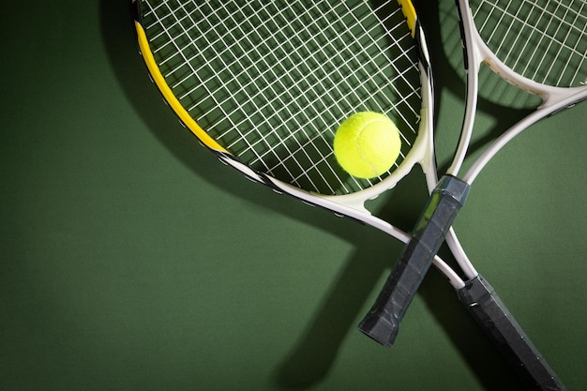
[request] need width of the black grip tape at x=414, y=261
A: 0.03 m B: 0.06 m C: 0.01 m
[reply] A
[request] need width of the tennis ball at x=367, y=144
A: 0.23 m B: 0.07 m C: 0.10 m D: 0.15 m
[reply] B
[request] Actual length of the black grip tape at x=414, y=261, please.
A: 0.18 m B: 0.30 m C: 0.06 m D: 0.10 m
[reply] A
[request] distance from camera to the tennis ball at x=367, y=144?
A: 0.25 m B: 0.72 m C: 1.23 m D: 0.42 m
[reply] B
